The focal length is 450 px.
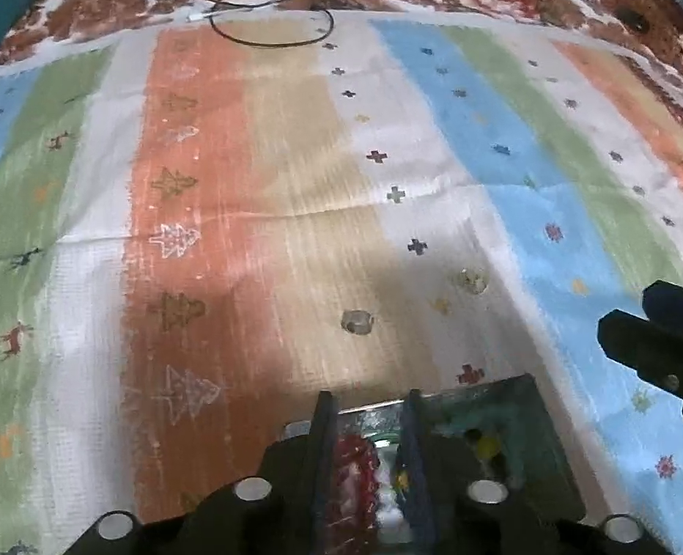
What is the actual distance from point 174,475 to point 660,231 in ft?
1.687

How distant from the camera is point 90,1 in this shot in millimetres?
603

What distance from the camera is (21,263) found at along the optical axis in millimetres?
312

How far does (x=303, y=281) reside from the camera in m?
0.330

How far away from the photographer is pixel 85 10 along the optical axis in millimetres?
591

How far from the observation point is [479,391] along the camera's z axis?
0.228m

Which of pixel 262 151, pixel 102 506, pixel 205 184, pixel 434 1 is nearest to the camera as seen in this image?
pixel 102 506

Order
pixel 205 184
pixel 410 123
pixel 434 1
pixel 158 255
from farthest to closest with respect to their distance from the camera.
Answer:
pixel 434 1
pixel 410 123
pixel 205 184
pixel 158 255

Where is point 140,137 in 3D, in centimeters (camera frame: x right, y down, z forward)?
(-20.4, -14.2, 40.9)

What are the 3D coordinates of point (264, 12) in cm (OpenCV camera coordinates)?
(-12.3, -40.7, 60.3)

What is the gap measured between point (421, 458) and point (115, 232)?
0.332 meters

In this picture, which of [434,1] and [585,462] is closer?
[585,462]

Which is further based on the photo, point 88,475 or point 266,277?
point 266,277

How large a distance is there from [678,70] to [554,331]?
93.1cm

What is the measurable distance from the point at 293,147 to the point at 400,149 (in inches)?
4.09

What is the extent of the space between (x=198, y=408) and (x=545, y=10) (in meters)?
0.948

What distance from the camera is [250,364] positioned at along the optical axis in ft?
0.935

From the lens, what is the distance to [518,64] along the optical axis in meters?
0.595

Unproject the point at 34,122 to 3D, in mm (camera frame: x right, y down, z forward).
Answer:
(-370, -189, 426)

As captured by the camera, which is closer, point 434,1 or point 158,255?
point 158,255

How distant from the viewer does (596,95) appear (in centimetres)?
57.9

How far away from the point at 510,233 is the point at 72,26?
738 mm

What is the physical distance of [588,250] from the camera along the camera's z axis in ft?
1.237
